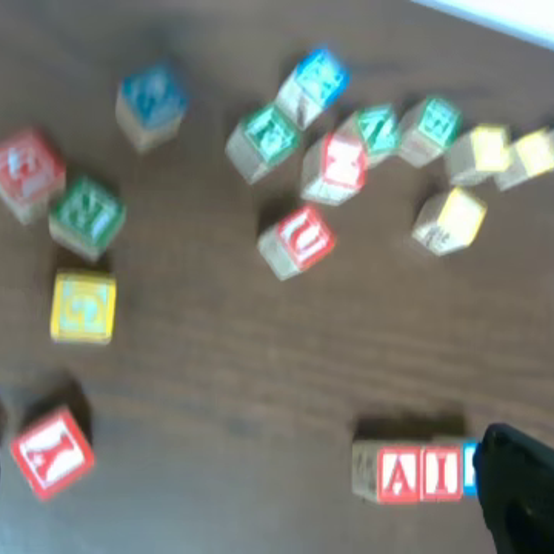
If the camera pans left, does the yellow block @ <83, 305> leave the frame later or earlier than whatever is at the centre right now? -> later
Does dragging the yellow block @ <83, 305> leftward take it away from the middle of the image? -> yes
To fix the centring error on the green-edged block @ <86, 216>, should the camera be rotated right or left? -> left
